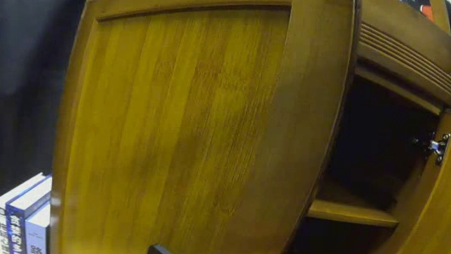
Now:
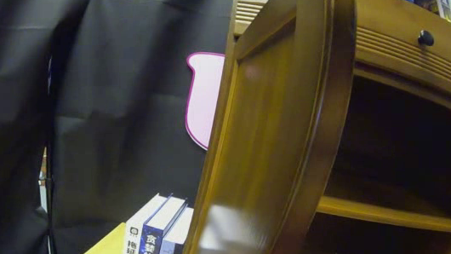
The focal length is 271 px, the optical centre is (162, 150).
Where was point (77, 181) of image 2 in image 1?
out of view
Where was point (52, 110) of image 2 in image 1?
out of view
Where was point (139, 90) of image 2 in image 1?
[30, 67]
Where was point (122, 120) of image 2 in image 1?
[11, 98]
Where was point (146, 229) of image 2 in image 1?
[9, 209]
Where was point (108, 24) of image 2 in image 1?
[7, 0]
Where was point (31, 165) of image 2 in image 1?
out of view
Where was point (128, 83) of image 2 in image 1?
[19, 59]
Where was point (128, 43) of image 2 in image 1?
[23, 18]
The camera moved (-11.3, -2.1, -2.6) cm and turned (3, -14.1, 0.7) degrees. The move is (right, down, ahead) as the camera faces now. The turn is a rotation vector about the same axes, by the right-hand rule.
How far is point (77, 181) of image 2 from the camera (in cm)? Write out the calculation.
Same point in image 1: out of view, so can't triangulate
Depth by eye ≈ 69.3 cm
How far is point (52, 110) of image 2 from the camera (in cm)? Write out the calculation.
Same point in image 1: out of view, so can't triangulate
Depth by eye ≈ 61.3 cm
